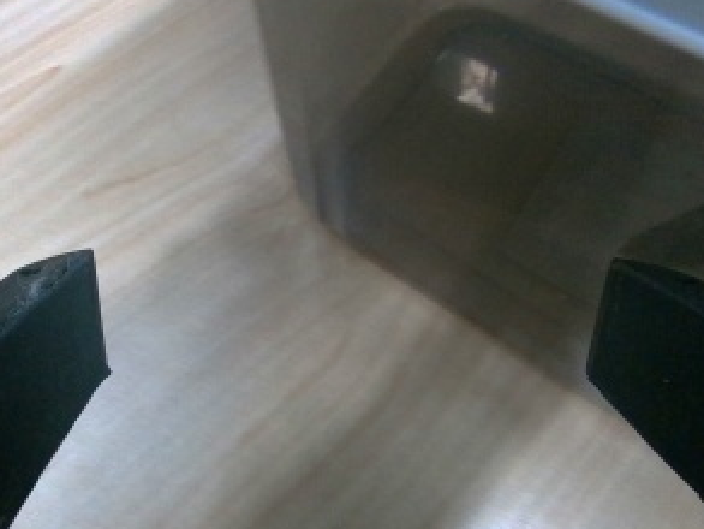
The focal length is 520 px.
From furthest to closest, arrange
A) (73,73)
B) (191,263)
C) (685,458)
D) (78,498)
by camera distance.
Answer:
(73,73) → (191,263) → (78,498) → (685,458)

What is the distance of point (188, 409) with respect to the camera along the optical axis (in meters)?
0.14

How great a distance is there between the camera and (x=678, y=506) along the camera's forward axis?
0.480 feet

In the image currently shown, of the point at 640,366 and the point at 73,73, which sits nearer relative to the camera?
the point at 640,366

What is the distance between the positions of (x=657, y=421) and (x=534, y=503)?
2.87 inches

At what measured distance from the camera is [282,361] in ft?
0.50

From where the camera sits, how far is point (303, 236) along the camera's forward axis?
17.0 centimetres

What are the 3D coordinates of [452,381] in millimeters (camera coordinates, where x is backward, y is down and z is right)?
(-155, 34, 29)

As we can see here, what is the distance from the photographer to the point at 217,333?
0.509 feet

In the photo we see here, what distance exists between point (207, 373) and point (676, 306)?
0.12 metres

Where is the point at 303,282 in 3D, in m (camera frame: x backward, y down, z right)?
(-0.164, 0.006, -0.015)

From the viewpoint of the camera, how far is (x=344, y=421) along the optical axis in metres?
0.15

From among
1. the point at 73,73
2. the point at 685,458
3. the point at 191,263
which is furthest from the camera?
the point at 73,73

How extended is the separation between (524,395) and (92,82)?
187 mm

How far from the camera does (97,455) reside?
0.14m

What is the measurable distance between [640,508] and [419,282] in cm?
8.3

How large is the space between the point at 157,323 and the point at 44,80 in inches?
4.46

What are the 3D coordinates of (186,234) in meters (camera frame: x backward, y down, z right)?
(-0.167, -0.010, -0.055)

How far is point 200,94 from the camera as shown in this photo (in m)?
0.19

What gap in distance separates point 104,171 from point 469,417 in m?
0.14

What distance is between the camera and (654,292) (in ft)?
0.27

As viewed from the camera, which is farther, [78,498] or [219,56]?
[219,56]

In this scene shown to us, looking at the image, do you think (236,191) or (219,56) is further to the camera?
(219,56)
